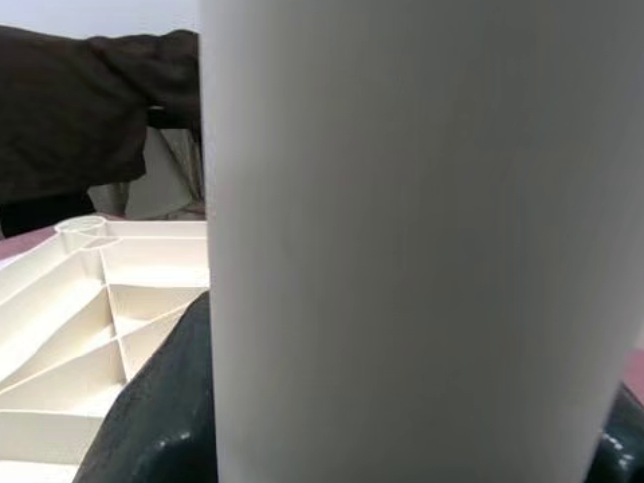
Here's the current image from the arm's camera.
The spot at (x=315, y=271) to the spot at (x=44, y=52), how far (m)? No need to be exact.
0.90
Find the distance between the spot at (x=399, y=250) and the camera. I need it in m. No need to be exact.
0.05
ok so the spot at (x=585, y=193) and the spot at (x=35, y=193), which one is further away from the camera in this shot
spot at (x=35, y=193)
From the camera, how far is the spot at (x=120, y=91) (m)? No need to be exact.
0.88
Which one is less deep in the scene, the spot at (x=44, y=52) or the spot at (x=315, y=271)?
spot at (x=315, y=271)
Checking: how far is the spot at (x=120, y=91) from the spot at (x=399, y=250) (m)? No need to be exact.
0.93
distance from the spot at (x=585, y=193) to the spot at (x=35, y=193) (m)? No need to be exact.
0.90
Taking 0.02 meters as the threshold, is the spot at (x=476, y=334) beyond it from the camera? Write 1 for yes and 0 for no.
1
